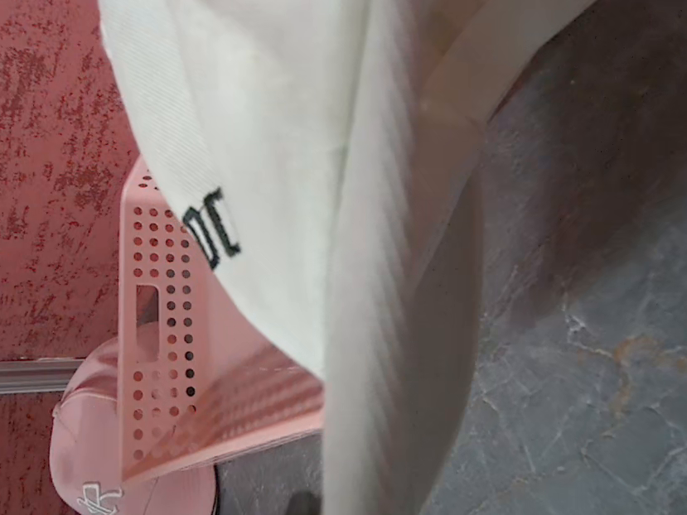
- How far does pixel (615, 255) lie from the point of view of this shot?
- Close to 0.215 m.
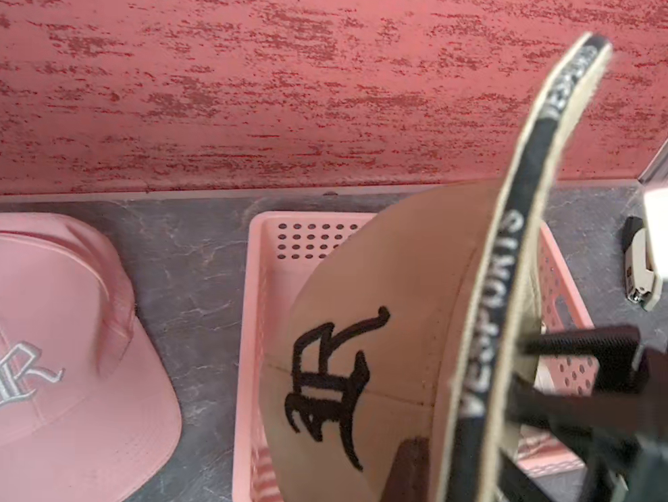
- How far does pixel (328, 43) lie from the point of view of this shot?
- Close to 0.493 m.
